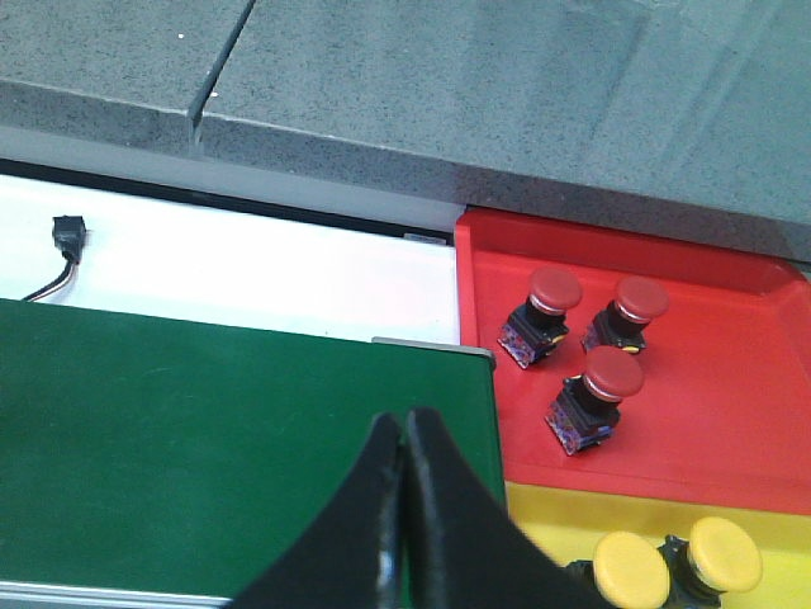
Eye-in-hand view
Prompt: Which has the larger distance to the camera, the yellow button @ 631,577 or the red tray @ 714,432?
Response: The red tray

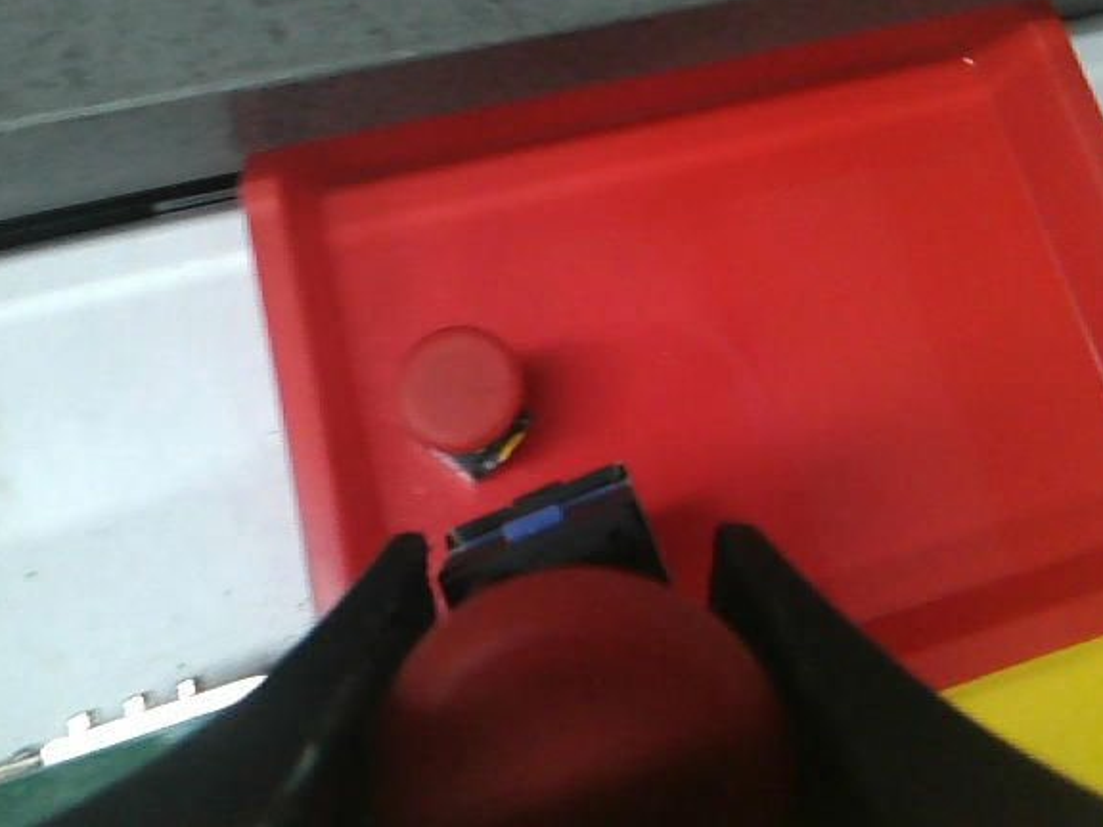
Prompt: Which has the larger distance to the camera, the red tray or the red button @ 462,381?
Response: The red tray

